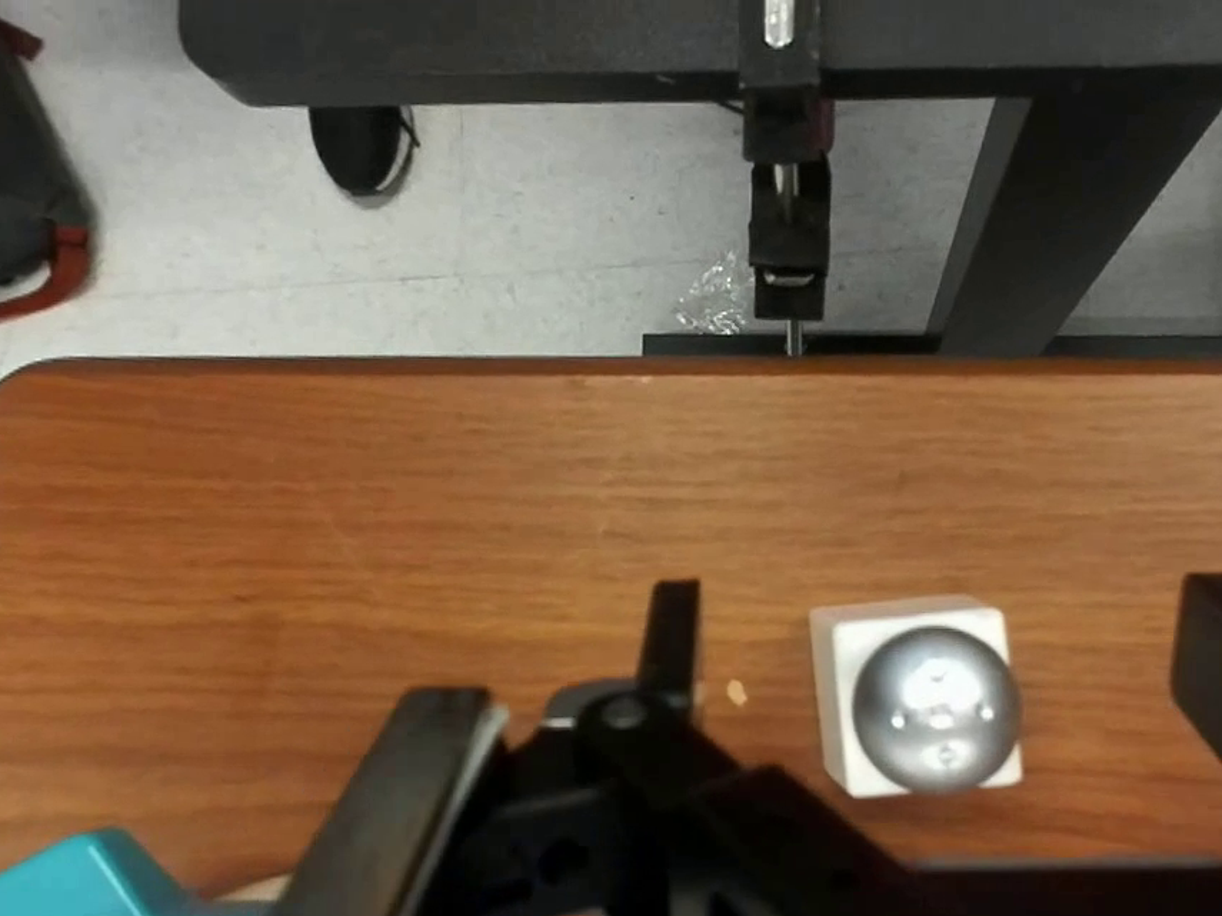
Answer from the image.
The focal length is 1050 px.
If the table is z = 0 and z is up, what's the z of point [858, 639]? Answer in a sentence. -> It's 5.7 cm up.
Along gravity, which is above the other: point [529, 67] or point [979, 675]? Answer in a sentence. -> It's point [979, 675].
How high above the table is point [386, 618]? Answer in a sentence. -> Its height is 0.0 cm.
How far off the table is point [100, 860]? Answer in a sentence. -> It's 5.4 cm up.
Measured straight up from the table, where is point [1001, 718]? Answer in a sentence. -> It's 7.1 cm up.
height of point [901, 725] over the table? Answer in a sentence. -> It's 7.2 cm up.
